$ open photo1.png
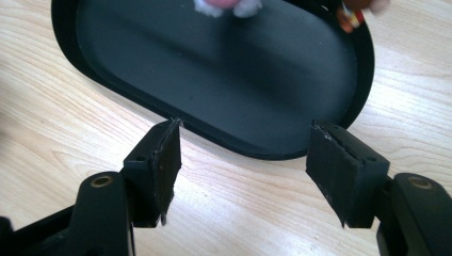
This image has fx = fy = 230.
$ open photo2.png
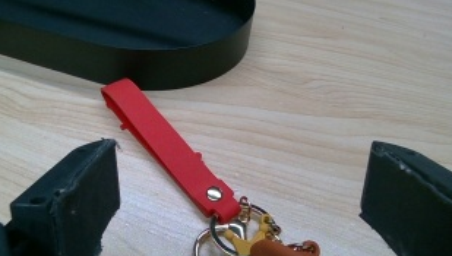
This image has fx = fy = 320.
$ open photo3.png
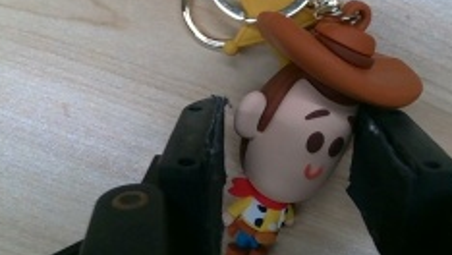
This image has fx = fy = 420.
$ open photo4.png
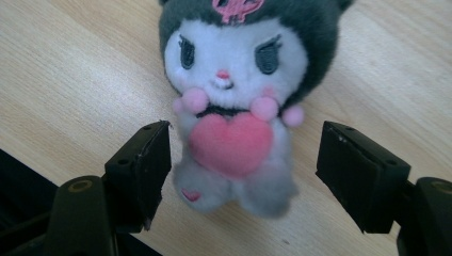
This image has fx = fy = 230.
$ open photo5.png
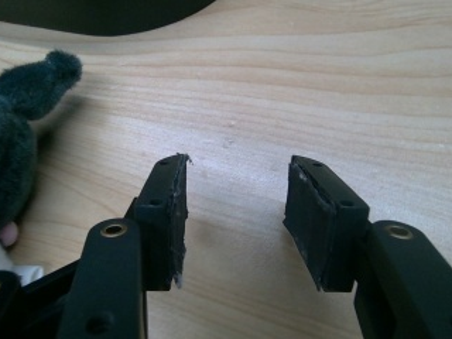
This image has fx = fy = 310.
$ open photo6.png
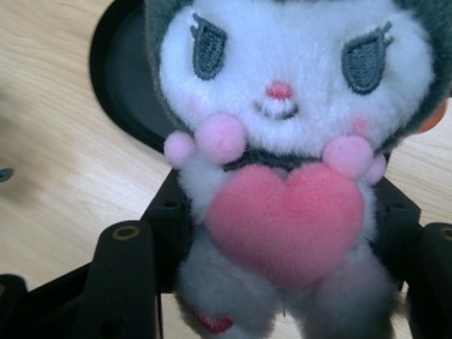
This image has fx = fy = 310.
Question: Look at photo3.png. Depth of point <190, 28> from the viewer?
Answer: Around 11.5 cm.

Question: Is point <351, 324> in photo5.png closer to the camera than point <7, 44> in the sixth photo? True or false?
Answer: True.

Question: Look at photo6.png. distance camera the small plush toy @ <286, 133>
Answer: Around 7.4 cm.

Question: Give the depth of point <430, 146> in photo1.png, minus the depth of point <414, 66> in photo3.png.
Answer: 8.0 cm.

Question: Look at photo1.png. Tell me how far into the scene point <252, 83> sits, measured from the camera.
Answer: Around 21.4 cm.

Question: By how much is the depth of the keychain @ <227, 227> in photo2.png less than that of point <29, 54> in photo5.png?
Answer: 3.0 cm.

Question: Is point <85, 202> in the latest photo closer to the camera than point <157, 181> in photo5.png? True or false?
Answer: False.

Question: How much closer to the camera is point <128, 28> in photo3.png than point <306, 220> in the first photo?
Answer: 8.7 cm.

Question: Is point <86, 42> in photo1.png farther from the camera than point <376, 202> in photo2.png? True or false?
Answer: True.

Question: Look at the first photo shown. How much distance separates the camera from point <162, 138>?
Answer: Around 8.4 cm.

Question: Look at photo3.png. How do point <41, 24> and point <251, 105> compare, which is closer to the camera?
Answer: Point <251, 105>.

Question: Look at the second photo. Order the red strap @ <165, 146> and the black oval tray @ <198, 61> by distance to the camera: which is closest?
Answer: The red strap.

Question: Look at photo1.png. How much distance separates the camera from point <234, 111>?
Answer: Around 21.6 cm.

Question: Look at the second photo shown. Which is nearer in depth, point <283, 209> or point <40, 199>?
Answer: Point <40, 199>.

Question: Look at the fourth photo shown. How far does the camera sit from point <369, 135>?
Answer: Around 13.2 cm.

